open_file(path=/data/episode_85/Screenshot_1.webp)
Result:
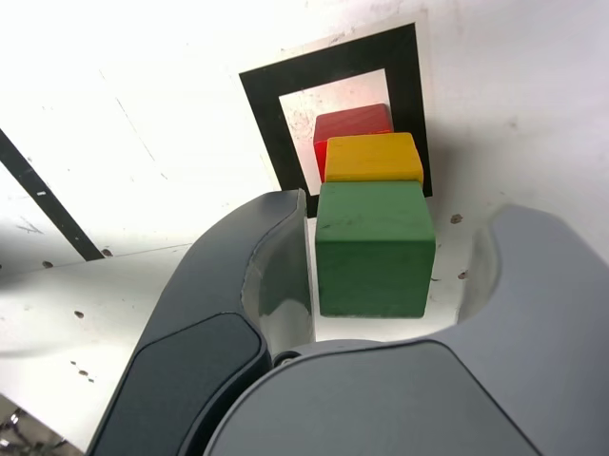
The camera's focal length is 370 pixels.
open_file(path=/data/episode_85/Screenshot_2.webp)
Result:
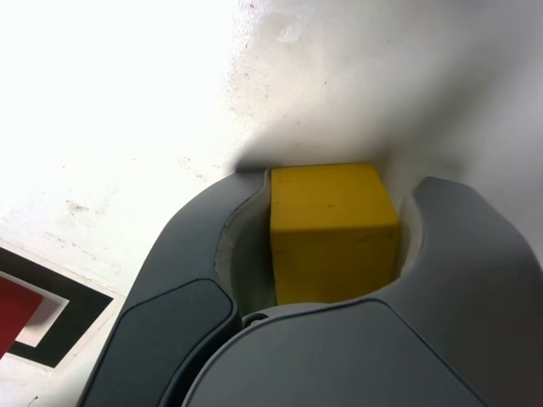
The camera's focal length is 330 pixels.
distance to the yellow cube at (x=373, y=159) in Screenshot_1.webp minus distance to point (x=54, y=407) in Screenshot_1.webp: -0.34 m
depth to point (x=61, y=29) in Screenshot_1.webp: 0.21 m
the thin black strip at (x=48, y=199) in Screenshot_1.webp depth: 0.28 m
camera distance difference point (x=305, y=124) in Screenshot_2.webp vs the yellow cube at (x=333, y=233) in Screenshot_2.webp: 0.02 m
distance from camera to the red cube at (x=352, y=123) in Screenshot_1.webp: 0.20 m
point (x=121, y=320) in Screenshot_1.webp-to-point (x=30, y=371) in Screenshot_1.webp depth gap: 0.08 m
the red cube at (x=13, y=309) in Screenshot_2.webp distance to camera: 0.17 m
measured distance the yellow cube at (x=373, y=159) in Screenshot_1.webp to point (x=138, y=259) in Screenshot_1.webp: 0.23 m
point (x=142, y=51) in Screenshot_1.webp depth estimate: 0.21 m
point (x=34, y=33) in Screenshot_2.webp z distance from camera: 0.11 m
